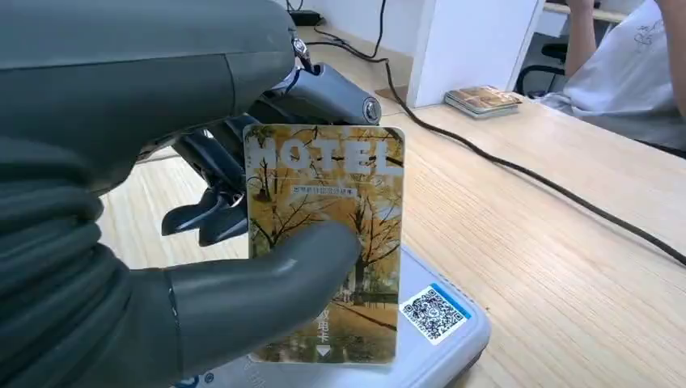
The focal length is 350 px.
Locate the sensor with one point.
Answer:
(453, 324)

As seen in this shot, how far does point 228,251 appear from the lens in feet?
0.709

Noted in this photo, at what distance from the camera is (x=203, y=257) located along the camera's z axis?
21.2 cm
